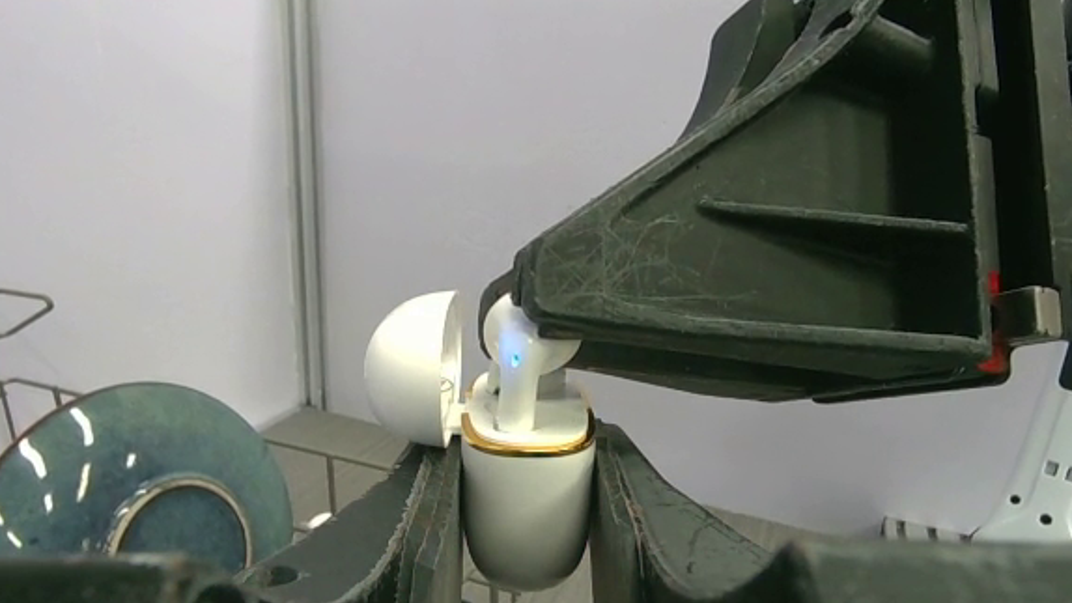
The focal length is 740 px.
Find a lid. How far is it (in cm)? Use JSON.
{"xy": [413, 355], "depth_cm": 11.2}
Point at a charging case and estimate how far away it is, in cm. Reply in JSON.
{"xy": [525, 480], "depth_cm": 11.3}
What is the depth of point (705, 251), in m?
0.121
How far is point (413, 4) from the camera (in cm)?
80.1
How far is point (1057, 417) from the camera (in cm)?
42.3
